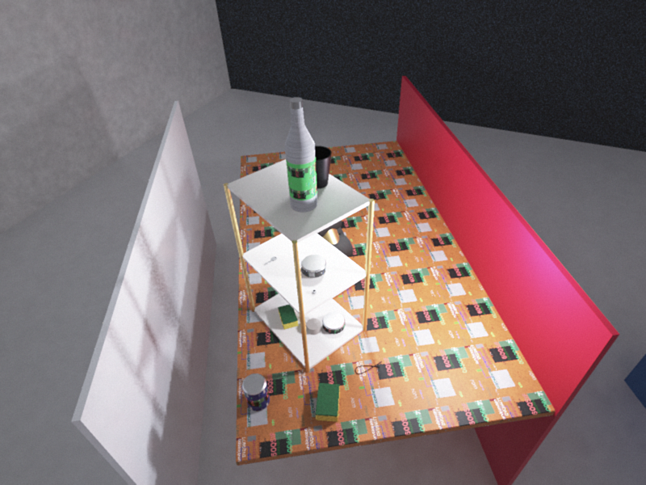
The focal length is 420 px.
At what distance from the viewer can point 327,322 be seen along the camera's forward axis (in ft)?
5.051

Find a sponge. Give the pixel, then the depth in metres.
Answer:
(287, 316), 1.566 metres

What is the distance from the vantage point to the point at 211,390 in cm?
216.1

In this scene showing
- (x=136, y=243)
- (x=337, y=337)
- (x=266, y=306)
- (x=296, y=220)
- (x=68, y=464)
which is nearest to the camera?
(x=296, y=220)

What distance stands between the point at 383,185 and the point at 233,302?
1.172 meters

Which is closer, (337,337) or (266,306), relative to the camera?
(337,337)

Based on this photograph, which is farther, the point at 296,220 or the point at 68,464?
the point at 68,464

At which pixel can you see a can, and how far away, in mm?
(333, 322), 1538 mm

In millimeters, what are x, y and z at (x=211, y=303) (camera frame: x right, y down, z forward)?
(-695, 382, 2606)

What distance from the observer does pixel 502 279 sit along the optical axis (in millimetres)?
1541

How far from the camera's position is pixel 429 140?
211.4 centimetres

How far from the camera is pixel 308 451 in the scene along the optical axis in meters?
1.248

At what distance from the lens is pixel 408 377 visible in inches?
55.56

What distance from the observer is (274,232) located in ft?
6.621

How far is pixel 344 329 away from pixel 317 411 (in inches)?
13.60

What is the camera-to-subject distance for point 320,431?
1.284m

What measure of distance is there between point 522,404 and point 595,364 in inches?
11.69

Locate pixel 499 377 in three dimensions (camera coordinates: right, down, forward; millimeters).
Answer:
(595, 453, 1403)

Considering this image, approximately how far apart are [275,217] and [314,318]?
0.564 meters
